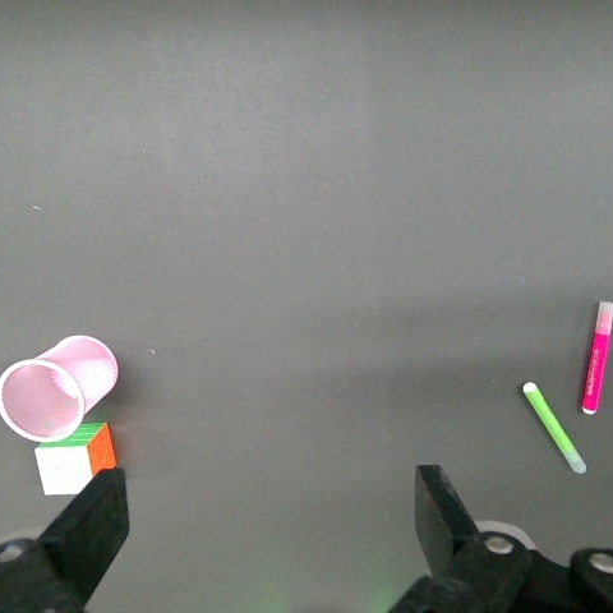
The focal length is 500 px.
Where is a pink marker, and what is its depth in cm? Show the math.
Position in the image: (599, 351)
Edges: (588, 413), (608, 301)
Apparent span = √((608 - 588)² + (413 - 301)²) = 114 px
Actual span ≈ 13.1 cm
Depth = focal length × actual span / apparent span = 500 × 13.1 / 114 = 57.5 cm
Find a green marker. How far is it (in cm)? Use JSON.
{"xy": [531, 390], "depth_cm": 56.2}
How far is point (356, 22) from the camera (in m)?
0.487
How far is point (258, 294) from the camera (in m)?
0.559
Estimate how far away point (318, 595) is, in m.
0.654
